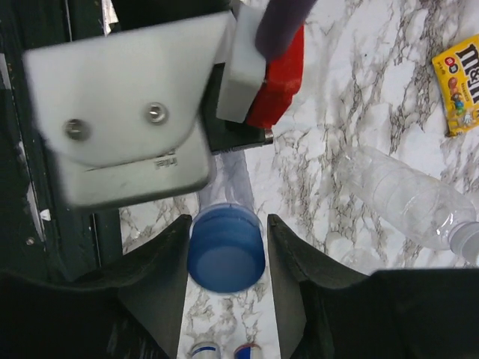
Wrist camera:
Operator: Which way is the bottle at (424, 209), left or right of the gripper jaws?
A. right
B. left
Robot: A
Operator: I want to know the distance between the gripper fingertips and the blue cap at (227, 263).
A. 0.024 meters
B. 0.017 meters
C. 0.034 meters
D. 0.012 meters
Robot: C
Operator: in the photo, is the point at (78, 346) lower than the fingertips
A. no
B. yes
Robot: B
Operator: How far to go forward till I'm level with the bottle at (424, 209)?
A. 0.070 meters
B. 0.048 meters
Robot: A
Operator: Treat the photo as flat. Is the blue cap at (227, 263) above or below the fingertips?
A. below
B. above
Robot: A
